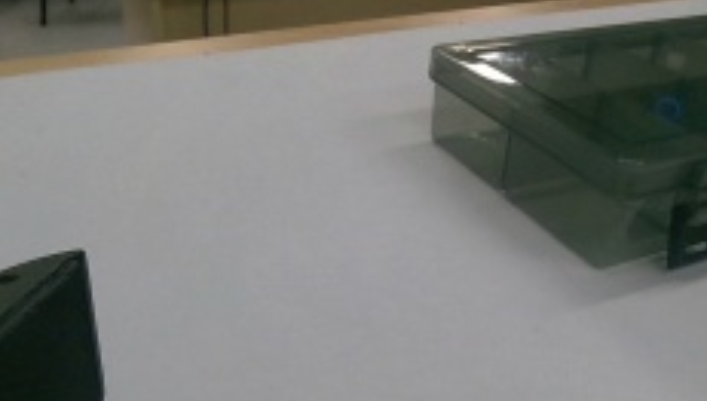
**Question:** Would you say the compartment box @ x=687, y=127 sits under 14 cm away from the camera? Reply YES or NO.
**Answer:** NO

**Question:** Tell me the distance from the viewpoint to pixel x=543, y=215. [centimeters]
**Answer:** 27.1

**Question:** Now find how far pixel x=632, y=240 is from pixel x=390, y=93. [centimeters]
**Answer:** 18.9

